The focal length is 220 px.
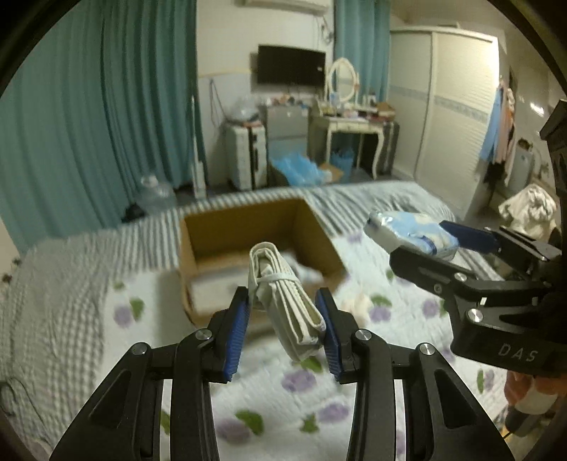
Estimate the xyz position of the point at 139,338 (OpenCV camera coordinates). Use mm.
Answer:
(-236, 166, 280)

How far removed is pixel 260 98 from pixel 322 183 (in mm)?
987

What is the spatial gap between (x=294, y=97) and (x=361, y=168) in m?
1.245

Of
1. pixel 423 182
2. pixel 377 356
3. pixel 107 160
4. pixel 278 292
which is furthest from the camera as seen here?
pixel 423 182

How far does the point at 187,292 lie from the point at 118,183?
78.80 inches

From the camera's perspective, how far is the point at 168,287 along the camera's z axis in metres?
0.356

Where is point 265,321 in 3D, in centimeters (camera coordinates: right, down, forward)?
(-2.0, 11.1, 27.8)

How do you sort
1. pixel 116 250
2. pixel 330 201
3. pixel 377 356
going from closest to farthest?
1. pixel 377 356
2. pixel 116 250
3. pixel 330 201

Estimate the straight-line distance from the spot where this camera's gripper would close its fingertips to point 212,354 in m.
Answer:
0.070

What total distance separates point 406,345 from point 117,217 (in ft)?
6.678

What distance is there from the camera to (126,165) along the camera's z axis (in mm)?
1617

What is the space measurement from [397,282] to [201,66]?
2.140 meters

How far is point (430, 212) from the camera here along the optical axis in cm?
48.0

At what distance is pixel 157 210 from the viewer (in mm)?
1394

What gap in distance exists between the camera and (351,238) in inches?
19.05

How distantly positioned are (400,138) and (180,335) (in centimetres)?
285.6

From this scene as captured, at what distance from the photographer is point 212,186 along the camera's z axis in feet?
6.941

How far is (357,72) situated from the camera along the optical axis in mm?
1818

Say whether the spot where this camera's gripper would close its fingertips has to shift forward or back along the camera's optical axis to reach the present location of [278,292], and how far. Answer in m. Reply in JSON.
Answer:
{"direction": "back", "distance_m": 0.036}

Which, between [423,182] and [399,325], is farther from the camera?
[423,182]

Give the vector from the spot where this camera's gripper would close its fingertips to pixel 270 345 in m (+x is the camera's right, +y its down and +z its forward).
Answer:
(-0.015, 0.118, 0.157)

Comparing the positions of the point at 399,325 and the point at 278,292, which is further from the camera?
the point at 399,325

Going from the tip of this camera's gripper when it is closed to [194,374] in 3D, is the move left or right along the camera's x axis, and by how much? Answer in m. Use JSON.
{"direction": "left", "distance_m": 0.026}

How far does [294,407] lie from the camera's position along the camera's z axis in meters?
0.229

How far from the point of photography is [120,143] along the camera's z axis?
4.816ft

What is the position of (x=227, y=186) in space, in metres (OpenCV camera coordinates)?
(-0.537, -0.516, 2.100)

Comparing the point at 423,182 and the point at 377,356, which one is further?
the point at 423,182
